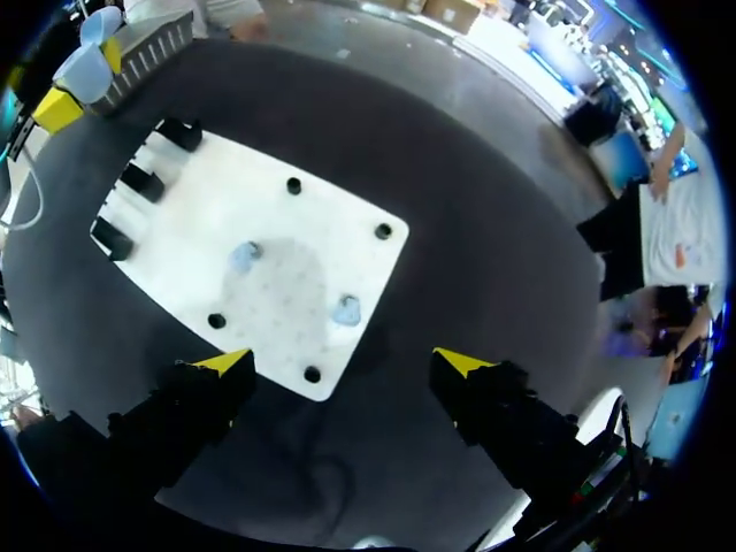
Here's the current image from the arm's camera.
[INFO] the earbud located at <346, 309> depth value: 148 millimetres.
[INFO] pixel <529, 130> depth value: 283 millimetres.
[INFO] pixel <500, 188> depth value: 228 millimetres.
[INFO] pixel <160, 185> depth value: 155 millimetres.
